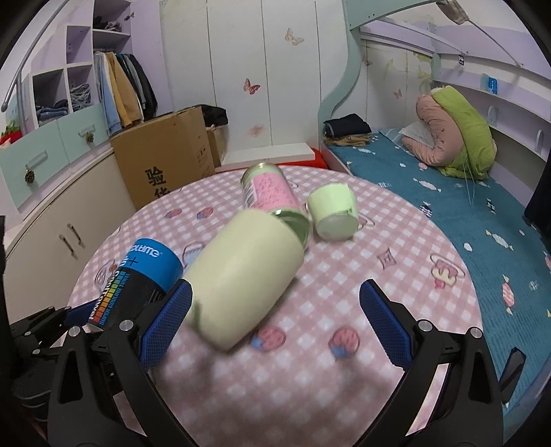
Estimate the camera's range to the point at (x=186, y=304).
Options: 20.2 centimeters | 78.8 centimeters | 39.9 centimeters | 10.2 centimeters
10.2 centimeters
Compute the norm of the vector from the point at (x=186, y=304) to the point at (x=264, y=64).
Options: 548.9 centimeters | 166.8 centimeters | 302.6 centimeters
166.8 centimeters
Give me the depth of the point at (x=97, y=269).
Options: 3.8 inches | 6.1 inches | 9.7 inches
9.7 inches
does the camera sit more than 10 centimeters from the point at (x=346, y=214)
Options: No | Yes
Yes
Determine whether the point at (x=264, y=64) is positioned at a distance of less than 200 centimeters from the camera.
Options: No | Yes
Yes
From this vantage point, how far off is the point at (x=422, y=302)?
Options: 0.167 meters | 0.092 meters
0.167 meters
